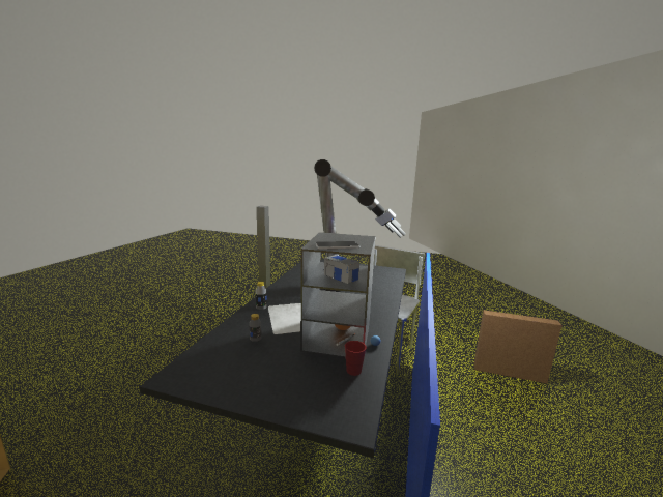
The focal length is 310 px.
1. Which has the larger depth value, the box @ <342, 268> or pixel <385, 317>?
pixel <385, 317>
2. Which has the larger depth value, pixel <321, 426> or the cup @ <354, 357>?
the cup @ <354, 357>
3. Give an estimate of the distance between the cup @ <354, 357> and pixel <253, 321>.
approx. 0.44m
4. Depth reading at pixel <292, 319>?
approx. 1.42m
